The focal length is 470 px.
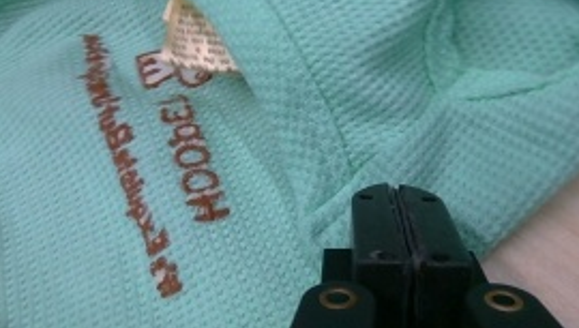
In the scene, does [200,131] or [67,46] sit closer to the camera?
[200,131]

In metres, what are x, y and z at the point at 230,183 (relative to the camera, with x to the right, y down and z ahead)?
(-0.013, 0.005, 0.108)

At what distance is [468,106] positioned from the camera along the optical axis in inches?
3.81

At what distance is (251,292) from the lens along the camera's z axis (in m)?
0.094

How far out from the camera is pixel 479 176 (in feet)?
0.301

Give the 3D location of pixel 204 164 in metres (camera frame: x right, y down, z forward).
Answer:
(-0.019, 0.000, 0.113)

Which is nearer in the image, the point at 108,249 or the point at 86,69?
the point at 108,249

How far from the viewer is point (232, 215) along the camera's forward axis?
0.337ft

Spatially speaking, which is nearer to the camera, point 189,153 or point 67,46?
point 189,153

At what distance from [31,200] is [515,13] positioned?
12.6 cm

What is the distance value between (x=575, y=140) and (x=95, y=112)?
11.9cm

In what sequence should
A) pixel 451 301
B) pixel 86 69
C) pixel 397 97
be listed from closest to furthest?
pixel 451 301 < pixel 397 97 < pixel 86 69

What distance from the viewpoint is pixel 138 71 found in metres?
0.141

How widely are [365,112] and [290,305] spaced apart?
4.4 cm

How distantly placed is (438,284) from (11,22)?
165 mm

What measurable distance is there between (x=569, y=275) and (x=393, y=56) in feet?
0.216

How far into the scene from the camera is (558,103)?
0.089 meters

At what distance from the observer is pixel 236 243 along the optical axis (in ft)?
0.325

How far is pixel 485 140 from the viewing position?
3.67 inches

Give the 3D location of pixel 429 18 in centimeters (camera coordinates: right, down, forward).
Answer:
(3.2, -3.3, 10.5)

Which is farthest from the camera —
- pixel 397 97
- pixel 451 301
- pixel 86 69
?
pixel 86 69

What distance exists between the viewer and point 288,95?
0.101m

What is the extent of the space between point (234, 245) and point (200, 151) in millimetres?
28
